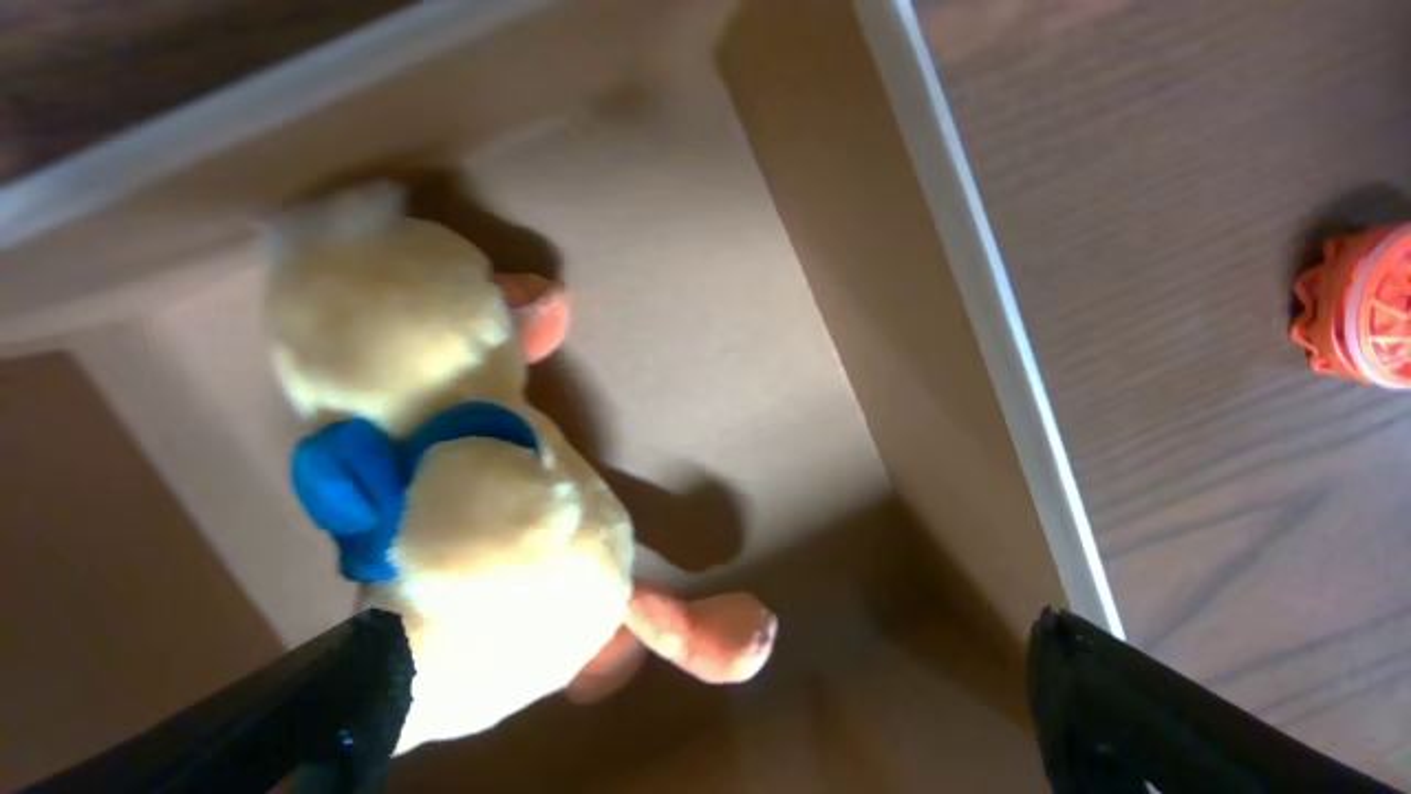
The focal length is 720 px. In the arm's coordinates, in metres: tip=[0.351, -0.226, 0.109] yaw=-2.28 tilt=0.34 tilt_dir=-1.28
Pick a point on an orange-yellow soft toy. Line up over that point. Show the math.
Orange-yellow soft toy: at (472, 517)
Going straight down, the gripper lands at: (633, 449)
Gap right in the picture ≈ -0.034 m
Gap up in the picture ≈ 0.009 m (as if seen from straight overhead; perspective puts the point's pixel below the landing spot)
Picture right, in the arm's axes = (cos(yaw), sin(yaw)) = (cos(-2.28), sin(-2.28)) = (-0.651, -0.759)
Picture up, in the arm's axes = (-sin(yaw), cos(yaw)) = (0.759, -0.651)
Move = gap right · picture right + gap up · picture up = -0.034 · (-0.651, -0.759) + 0.009 · (0.759, -0.651) = (0.029, 0.020) m
New position = tip + move = (0.351, -0.226) + (0.029, 0.020) = (0.380, -0.206) m
Length of the move = √(0.029² + 0.020²) = 0.035 m
Lined up before moving (within 0.02 m)? 0.035 ≥ 0.02, so no
